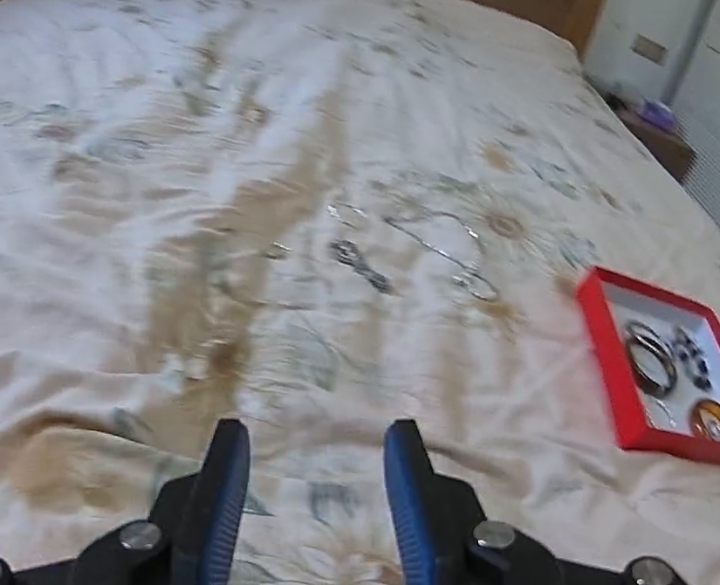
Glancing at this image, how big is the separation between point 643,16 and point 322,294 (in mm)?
2175

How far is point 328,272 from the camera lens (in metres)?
0.483

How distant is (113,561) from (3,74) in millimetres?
850

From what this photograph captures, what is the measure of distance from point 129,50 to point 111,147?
391 mm

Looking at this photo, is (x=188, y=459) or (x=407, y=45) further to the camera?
(x=407, y=45)

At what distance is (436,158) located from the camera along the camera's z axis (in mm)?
718

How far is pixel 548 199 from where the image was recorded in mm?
714

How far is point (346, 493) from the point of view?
1.041 ft

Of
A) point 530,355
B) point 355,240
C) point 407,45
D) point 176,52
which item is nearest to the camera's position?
point 530,355

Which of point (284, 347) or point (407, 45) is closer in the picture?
point (284, 347)

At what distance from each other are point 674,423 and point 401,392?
293 millimetres

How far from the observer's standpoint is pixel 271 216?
1.670ft

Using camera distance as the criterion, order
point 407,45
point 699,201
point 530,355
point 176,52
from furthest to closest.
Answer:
point 699,201 > point 407,45 > point 176,52 > point 530,355

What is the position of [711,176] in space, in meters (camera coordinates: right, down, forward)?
(1.373, -0.442, 1.719)

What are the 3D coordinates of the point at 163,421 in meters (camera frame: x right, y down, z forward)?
(-0.119, 0.079, 0.306)

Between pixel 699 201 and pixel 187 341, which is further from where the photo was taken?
pixel 699 201

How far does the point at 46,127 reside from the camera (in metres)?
0.540

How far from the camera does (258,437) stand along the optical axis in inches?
13.27

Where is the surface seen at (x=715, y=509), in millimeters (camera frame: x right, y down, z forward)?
(316, 187, 366)

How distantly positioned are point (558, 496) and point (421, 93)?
744mm

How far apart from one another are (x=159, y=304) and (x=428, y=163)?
44.5 cm

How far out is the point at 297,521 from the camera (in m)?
0.290

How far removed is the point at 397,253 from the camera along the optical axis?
0.534 meters
